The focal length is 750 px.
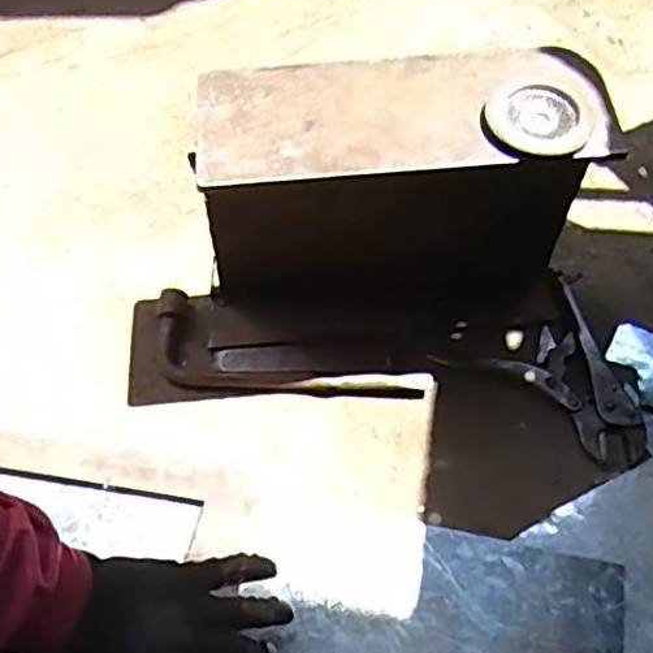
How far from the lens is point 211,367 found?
29.74 inches

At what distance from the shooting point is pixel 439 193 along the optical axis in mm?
669

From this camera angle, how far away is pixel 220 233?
26.59 inches

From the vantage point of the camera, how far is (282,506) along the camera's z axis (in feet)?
2.222

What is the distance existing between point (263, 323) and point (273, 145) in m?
0.241

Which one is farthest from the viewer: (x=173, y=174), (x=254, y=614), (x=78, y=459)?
(x=173, y=174)

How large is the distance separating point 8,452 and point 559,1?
3.047ft

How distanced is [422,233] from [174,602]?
386 millimetres

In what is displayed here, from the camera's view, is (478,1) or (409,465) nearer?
(409,465)

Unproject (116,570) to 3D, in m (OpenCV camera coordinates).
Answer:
(-0.152, 0.176, 0.539)

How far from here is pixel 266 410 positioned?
72.8cm

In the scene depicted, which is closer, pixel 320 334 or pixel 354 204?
pixel 354 204

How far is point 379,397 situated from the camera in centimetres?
73.5

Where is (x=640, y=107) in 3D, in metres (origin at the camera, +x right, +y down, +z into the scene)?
(0.394, -0.275, 0.934)

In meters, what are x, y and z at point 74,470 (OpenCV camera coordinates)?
(-0.234, 0.134, 0.695)

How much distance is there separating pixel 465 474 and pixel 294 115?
1.186ft

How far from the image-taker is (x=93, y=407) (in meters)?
0.954

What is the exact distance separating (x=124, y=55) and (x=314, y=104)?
520 millimetres

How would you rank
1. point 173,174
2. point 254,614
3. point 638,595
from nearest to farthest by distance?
point 254,614 → point 638,595 → point 173,174

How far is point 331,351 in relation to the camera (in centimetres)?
76.4

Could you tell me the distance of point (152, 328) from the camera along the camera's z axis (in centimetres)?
76.7

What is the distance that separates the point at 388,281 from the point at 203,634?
363 millimetres

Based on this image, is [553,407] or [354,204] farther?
[553,407]
